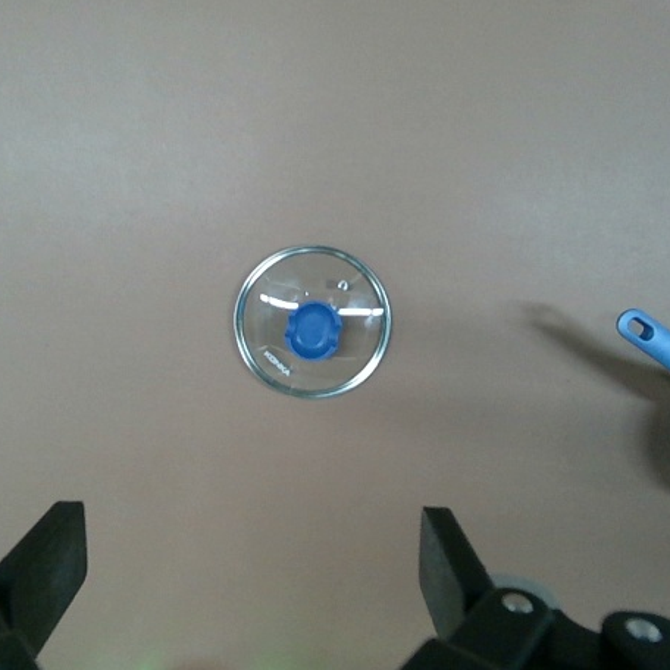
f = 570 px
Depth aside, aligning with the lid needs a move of 3.2 cm to the right and 3.1 cm up.
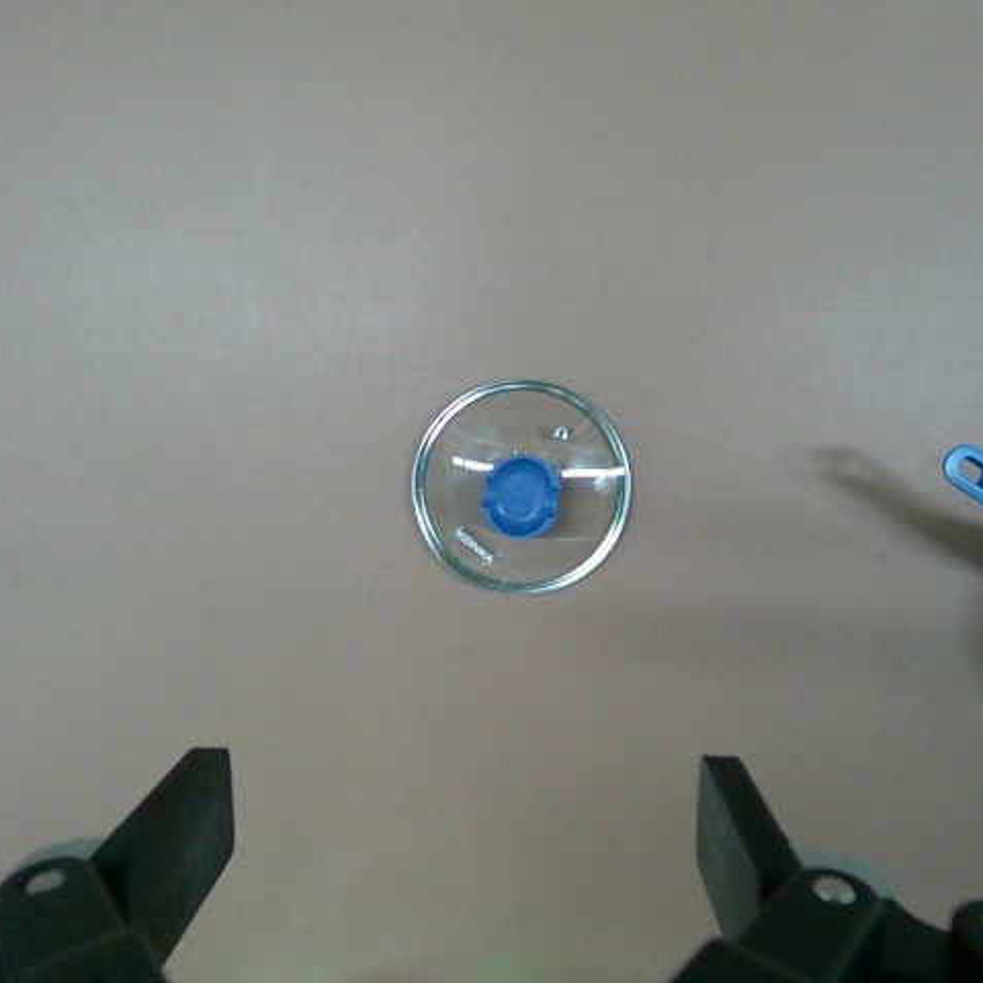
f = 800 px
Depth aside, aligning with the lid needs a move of 1.3 cm to the right and 3.3 cm up.
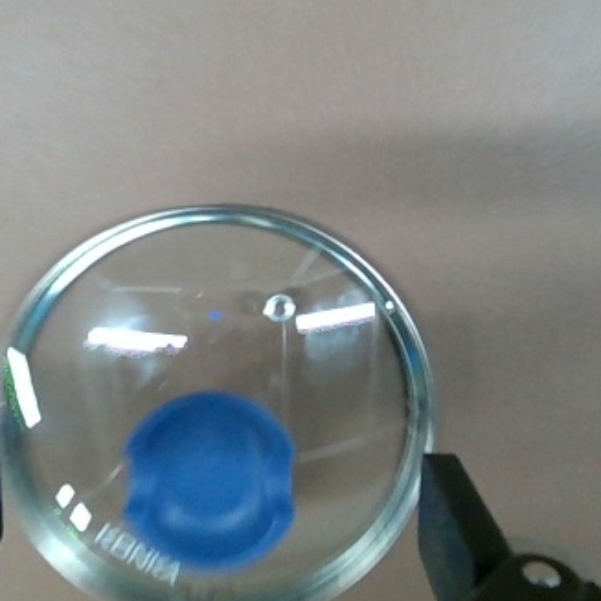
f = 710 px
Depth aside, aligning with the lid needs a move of 0.5 cm to the left and 0.0 cm up.
